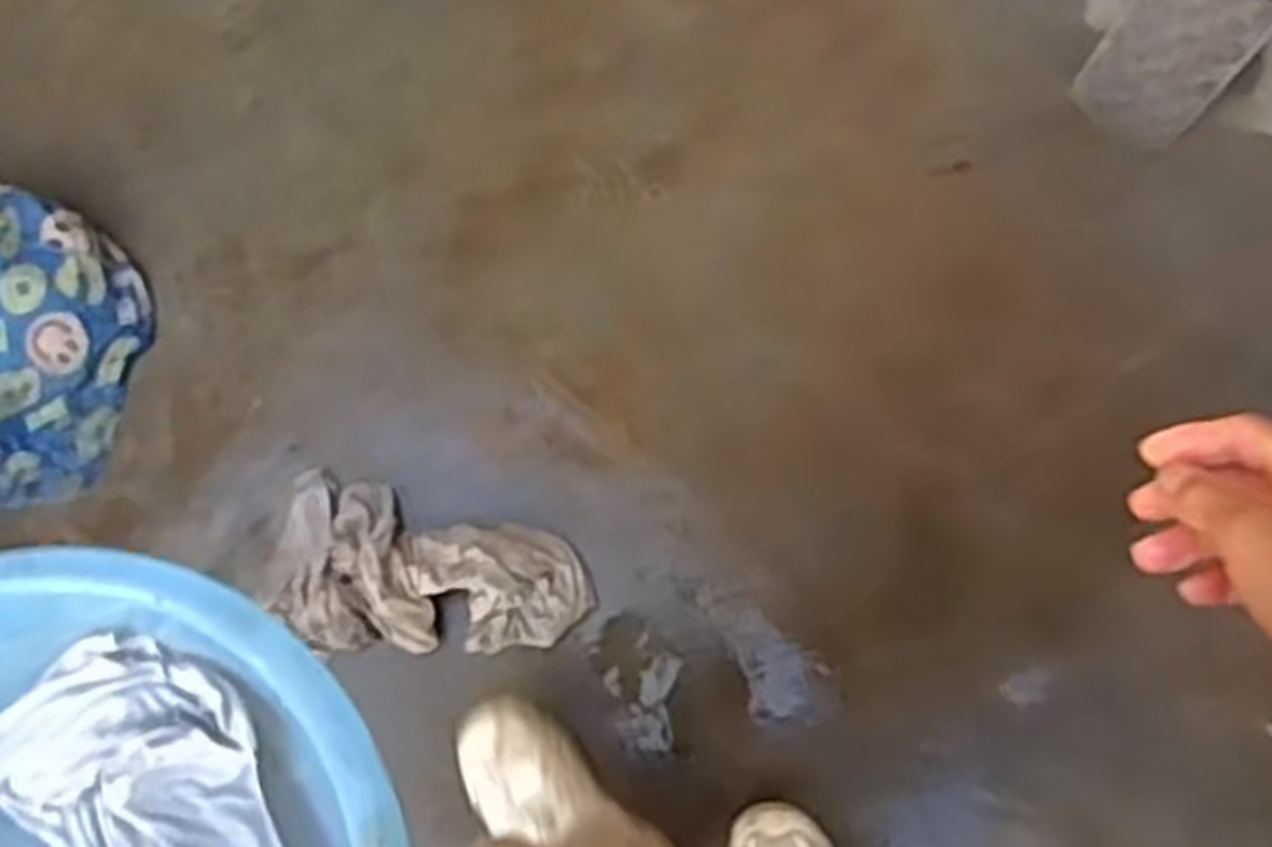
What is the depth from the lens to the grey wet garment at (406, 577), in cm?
123.4
